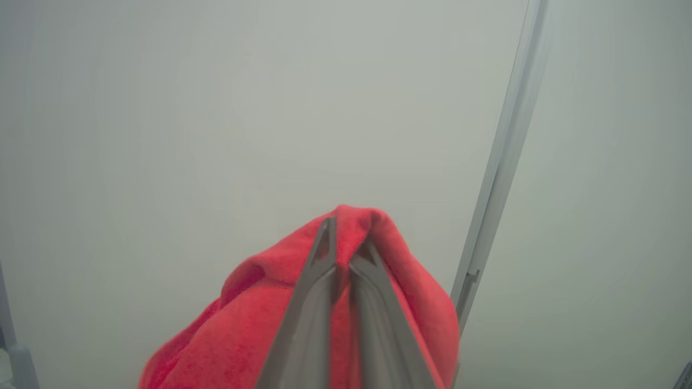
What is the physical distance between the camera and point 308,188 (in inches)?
20.86

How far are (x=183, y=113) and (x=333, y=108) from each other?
0.264 m

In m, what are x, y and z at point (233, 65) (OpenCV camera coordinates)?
(-0.196, -0.245, 0.453)

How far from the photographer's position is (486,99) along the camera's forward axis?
543 mm

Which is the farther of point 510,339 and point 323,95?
point 510,339

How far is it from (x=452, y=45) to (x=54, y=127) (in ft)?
2.374

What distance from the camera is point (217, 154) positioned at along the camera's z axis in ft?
1.586

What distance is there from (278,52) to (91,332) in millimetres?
662

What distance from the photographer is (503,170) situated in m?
0.602

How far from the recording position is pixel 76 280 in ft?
1.600

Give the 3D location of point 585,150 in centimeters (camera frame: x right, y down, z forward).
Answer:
(56.0, -13.4, 60.6)

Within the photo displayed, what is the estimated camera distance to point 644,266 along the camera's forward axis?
71.8 cm

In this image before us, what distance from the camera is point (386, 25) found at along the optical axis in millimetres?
478

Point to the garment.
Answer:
[237, 335]

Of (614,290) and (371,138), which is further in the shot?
(614,290)

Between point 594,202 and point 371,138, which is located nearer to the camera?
point 371,138

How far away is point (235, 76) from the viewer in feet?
1.505

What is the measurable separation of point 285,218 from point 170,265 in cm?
24.3
